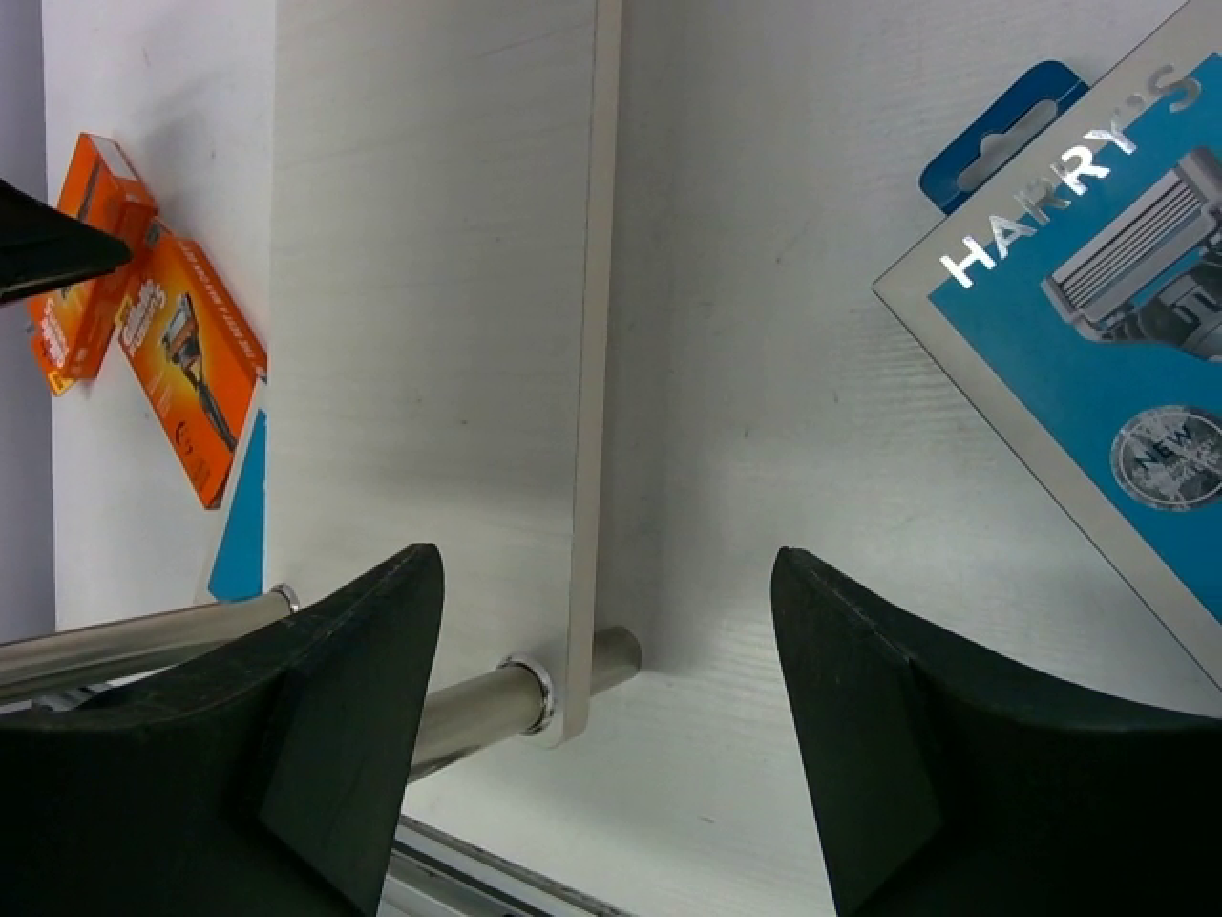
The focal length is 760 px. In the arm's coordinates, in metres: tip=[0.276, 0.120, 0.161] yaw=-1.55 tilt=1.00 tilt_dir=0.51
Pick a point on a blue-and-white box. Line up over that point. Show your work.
Blue-and-white box: at (1062, 297)
Where the gripper would land: (852, 497)
Offset right in the picture ≈ 0.069 m
Offset up in the picture ≈ 0.063 m
Picture right, in the arm's axes = (cos(yaw), sin(yaw)) = (cos(-1.55), sin(-1.55)) = (0.021, -1.000)
Picture up, in the arm's axes = (-sin(yaw), cos(yaw)) = (1.000, 0.021)
Move = offset right × picture right + offset up × picture up = 0.069 × (0.021, -1.000) + 0.063 × (1.000, 0.021) = (0.064, -0.068) m
Target = tip + move = (0.276, 0.120) + (0.064, -0.068) = (0.340, 0.052) m
Length of the move = √(0.064² + (-0.068)²) = 0.093 m
Lined up before the move (within 0.02 m)? 0.093 ≥ 0.02, so no
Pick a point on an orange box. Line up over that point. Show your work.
Orange box: at (197, 358)
Where the gripper would land: (852, 497)
Offset right in the picture ≈ -0.426 m
Offset up in the picture ≈ 0.071 m
Picture right, in the arm's axes = (cos(yaw), sin(yaw)) = (cos(-1.55), sin(-1.55)) = (0.021, -1.000)
Picture up, in the arm's axes = (-sin(yaw), cos(yaw)) = (1.000, 0.021)
Move = offset right × picture right + offset up × picture up = -0.426 × (0.021, -1.000) + 0.071 × (1.000, 0.021) = (0.062, 0.427) m
Target = tip + move = (0.276, 0.120) + (0.062, 0.427) = (0.338, 0.547) m
Length of the move = √(0.062² + 0.427²) = 0.431 m
Lined up before the move (within 0.02 m)? 0.431 ≥ 0.02, so no
